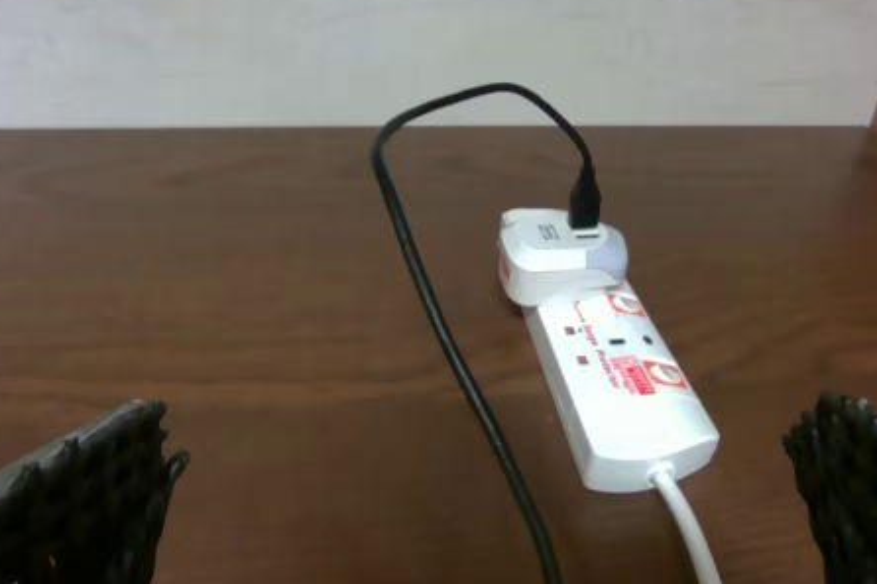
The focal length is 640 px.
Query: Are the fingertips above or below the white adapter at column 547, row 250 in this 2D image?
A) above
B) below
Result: B)
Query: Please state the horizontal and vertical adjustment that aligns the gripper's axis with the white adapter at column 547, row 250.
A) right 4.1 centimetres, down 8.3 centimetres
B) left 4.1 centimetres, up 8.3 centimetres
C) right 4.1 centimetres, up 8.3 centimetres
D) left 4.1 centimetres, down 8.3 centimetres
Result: A)
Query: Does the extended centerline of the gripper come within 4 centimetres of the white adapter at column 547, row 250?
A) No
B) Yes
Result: A)
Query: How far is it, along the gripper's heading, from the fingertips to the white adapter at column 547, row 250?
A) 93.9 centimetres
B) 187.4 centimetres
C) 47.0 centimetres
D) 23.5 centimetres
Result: D)
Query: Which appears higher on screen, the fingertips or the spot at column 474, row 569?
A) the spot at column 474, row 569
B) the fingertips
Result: B)
